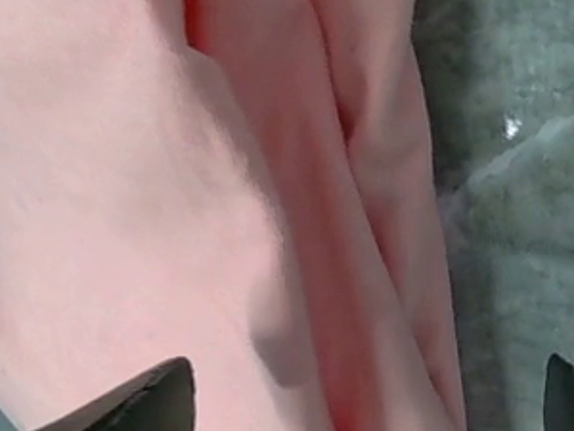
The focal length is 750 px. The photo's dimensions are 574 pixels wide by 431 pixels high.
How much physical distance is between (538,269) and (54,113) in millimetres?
109

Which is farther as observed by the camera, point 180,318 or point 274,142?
point 180,318

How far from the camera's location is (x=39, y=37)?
0.156 metres

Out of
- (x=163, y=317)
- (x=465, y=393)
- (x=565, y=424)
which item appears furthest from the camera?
(x=163, y=317)

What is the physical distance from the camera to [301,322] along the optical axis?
143mm

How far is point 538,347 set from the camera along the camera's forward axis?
15.3cm

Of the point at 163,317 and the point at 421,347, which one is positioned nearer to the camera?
the point at 421,347

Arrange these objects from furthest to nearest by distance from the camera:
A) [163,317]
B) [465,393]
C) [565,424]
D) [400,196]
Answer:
[163,317] > [465,393] > [400,196] > [565,424]

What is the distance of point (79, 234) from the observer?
21.7cm

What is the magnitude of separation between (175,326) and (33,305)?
98mm

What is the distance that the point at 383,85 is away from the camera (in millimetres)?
133

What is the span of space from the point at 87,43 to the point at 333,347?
0.073 metres

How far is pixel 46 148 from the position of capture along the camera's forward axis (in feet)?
0.641

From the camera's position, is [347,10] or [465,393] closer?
[347,10]

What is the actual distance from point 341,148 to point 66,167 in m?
0.083

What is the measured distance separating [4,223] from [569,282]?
0.194 metres

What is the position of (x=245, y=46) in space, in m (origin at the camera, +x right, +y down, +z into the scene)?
(-0.006, -0.027, 0.127)

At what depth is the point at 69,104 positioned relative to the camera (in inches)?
6.50

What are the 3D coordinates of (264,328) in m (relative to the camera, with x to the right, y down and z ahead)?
(-0.004, 0.022, 0.145)

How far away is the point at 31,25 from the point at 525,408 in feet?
0.427

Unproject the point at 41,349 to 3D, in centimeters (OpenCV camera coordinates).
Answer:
(-8.9, 5.0, 28.6)

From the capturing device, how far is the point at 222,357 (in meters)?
0.180

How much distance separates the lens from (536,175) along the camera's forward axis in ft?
0.453
